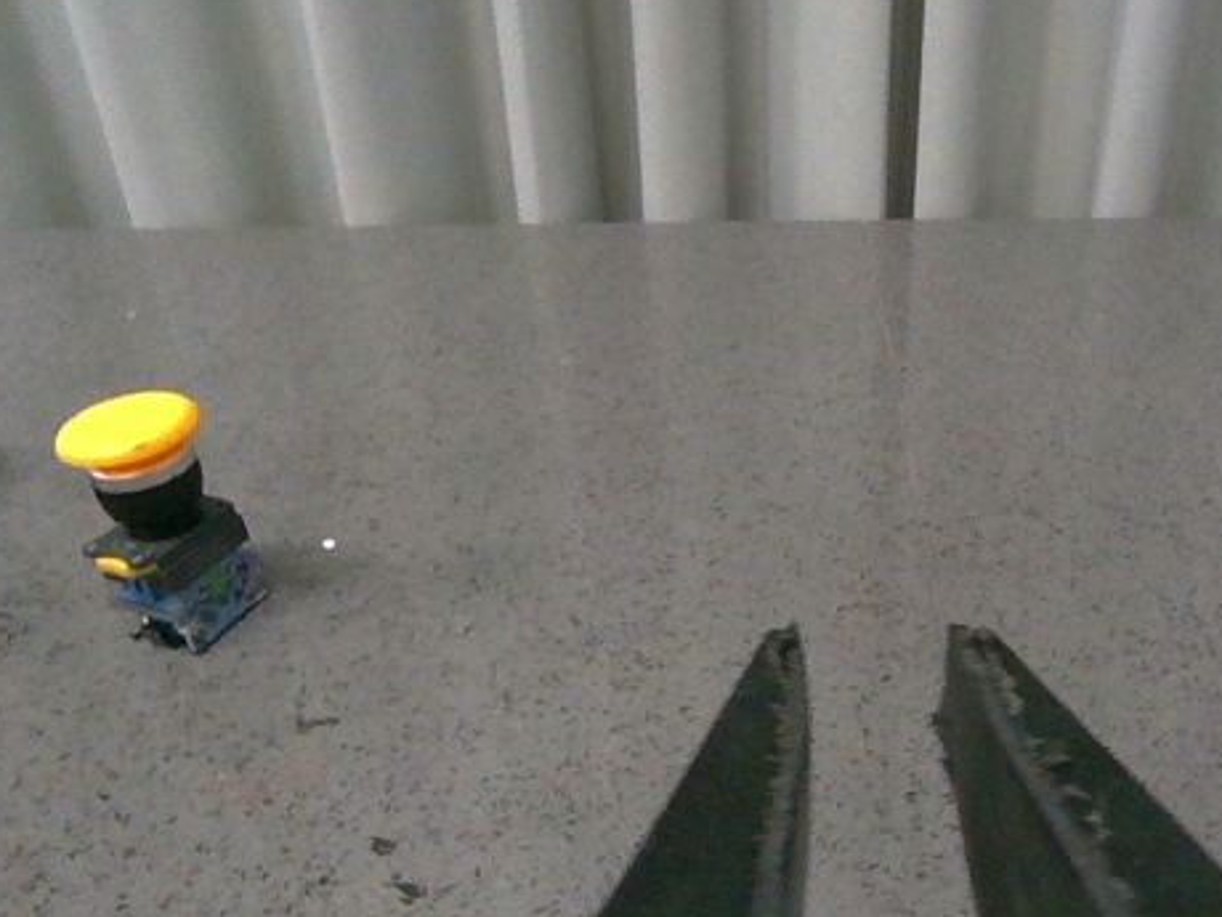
Input: How wide is the yellow cap at pixel (134, 434), so I know how far to open the claw, in centimeters?
Output: 3.7
Input: how far away is the yellow cap at pixel (134, 434) from the camera in this shot
[centimeters]
Output: 30.6
